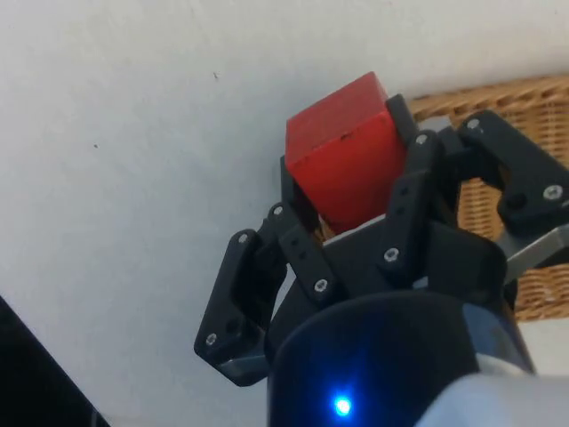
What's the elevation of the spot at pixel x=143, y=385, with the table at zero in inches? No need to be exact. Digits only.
0
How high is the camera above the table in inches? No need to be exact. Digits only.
14
